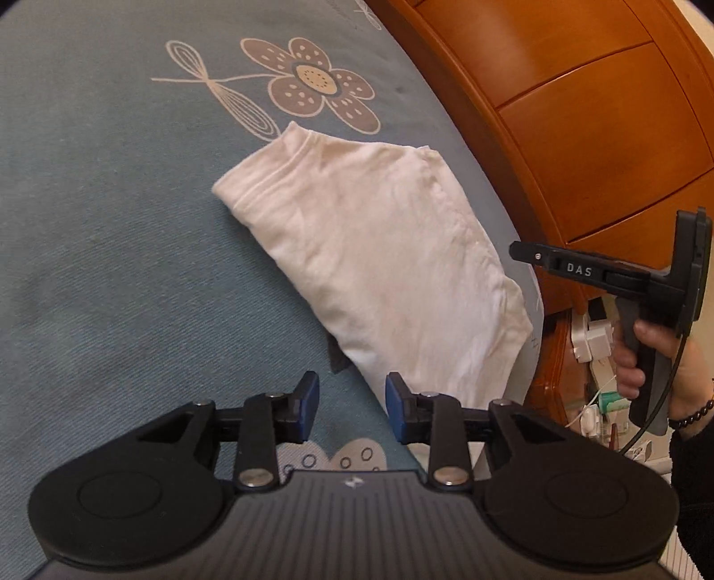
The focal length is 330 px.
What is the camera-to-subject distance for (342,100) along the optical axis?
12.73 inches

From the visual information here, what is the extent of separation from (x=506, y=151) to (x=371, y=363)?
0.518m

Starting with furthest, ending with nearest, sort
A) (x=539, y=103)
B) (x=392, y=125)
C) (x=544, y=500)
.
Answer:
1. (x=539, y=103)
2. (x=392, y=125)
3. (x=544, y=500)

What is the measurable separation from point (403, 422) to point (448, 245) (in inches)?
10.11

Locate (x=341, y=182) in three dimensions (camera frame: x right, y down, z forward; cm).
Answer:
(-1.0, -9.3, 24.9)

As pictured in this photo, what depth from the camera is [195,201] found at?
17.8cm

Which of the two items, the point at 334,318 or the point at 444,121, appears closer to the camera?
the point at 334,318

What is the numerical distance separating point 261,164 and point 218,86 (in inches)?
3.81

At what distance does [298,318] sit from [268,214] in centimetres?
6.7

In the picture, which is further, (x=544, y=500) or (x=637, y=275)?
(x=637, y=275)

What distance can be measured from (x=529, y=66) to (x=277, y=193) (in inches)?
22.26

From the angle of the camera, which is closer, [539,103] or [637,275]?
[637,275]

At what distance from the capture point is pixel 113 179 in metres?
0.142

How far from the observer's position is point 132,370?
13.1cm

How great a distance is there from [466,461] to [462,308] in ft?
0.844

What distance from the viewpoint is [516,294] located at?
380 millimetres

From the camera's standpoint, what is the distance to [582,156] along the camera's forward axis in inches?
18.13

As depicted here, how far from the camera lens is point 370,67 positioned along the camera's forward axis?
1.336ft

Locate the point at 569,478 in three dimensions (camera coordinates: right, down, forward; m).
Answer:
(0.046, 0.038, 0.053)

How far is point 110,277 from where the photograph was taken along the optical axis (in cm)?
13.3

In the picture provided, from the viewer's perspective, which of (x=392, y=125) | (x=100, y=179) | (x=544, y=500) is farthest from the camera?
(x=392, y=125)

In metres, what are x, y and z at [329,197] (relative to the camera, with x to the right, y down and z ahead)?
(-0.018, -0.075, 0.234)

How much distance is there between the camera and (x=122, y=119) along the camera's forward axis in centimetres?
15.1
